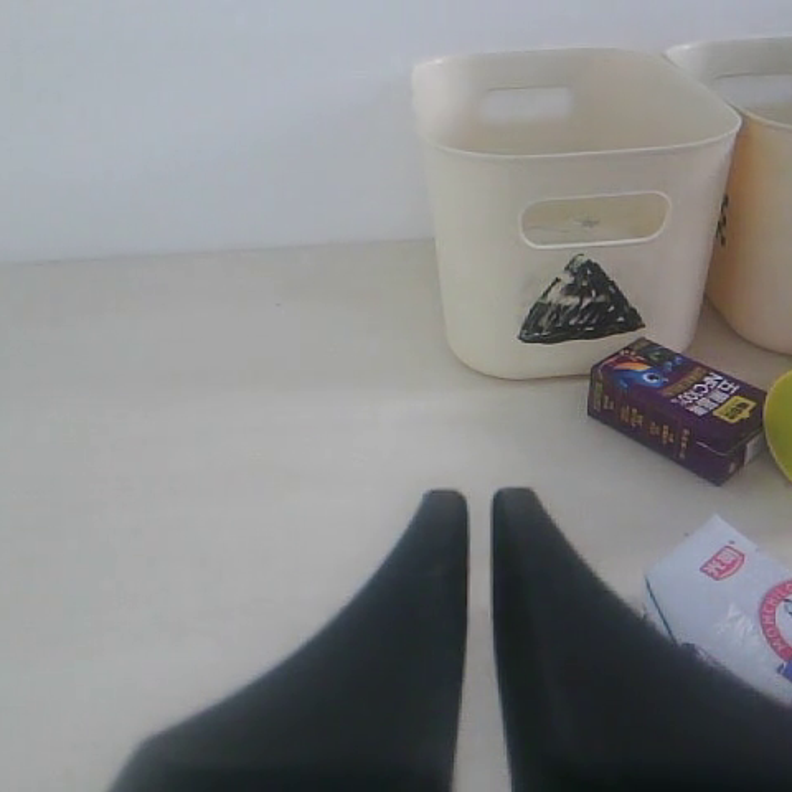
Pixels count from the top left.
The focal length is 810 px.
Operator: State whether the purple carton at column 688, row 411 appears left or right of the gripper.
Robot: right
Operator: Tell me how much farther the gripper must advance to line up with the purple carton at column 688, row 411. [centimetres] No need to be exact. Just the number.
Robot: 26
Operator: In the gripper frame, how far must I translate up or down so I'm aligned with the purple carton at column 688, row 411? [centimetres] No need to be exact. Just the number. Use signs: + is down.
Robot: 9
